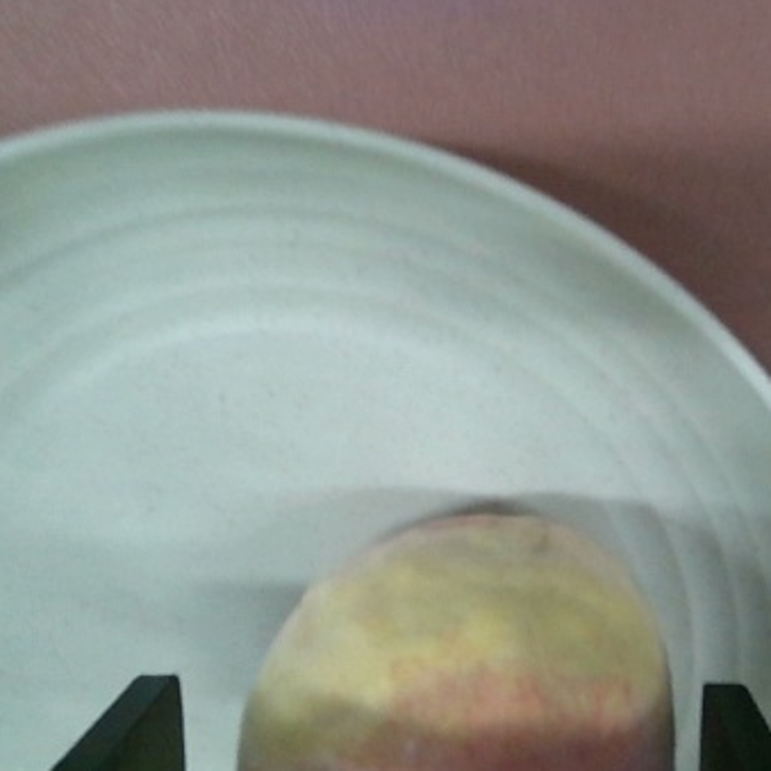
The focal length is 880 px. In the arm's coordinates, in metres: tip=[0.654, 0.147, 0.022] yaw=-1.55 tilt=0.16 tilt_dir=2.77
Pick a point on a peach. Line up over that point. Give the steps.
Peach: pixel (460, 728)
Where the gripper would land: (450, 699)
Error right in the picture ≈ 0.005 m
Error up in the picture ≈ 0.019 m, ignoring height (the point only appears below the landing spot because of the viewpoint)
Picture right, in the arm's axes = (cos(yaw), sin(yaw)) = (cos(-1.55), sin(-1.55)) = (0.021, -1.000)
Picture up, in the arm's axes = (-sin(yaw), cos(yaw)) = (1.000, 0.021)
Move = error right × picture right + error up × picture up = 0.005 × (0.021, -1.000) + 0.019 × (1.000, 0.021) = (0.019, -0.005) m
Goal = tip + move = (0.654, 0.147) + (0.019, -0.005) = (0.673, 0.142) m
Distance to move = √(0.019² + (-0.005)²) = 0.01965 m
Lined up to begin with (within 0.02 m)? 0.01965 < 0.02, so yes
